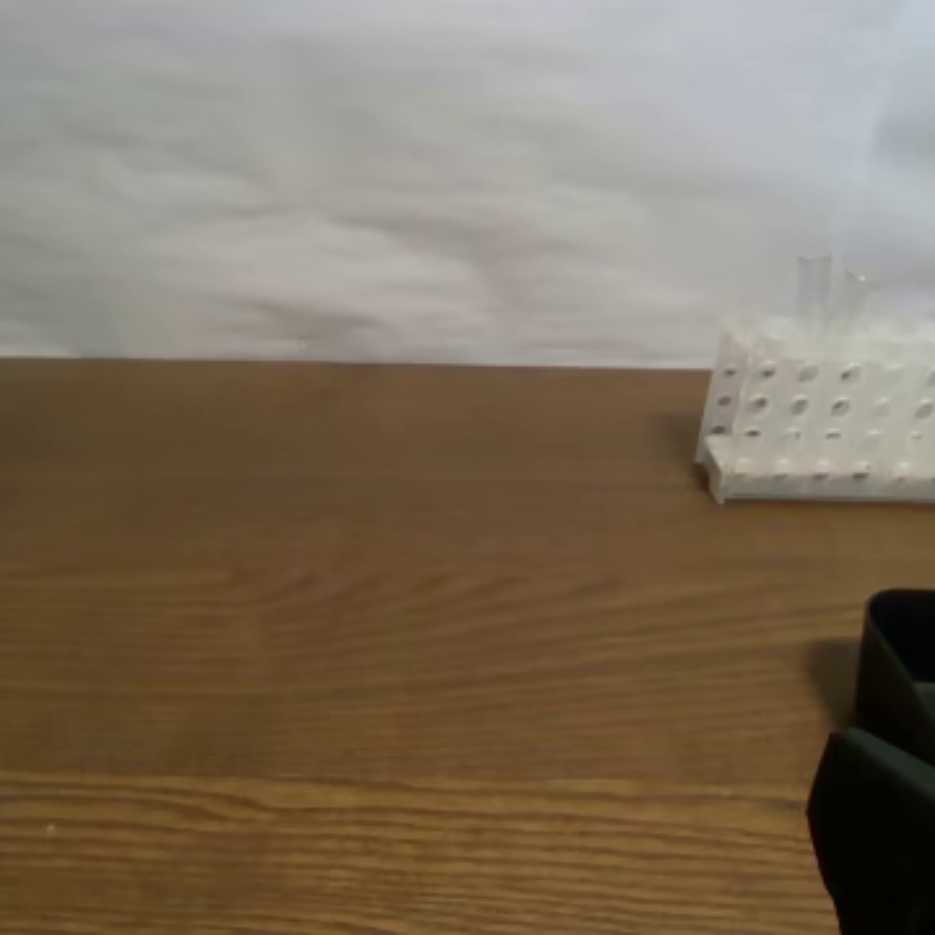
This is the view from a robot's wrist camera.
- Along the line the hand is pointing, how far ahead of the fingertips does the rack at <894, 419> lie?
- 35.2 cm.
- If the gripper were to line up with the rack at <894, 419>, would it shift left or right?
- Right.
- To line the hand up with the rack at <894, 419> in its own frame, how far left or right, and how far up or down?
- Right by 24.2 cm and down by 10.0 cm.
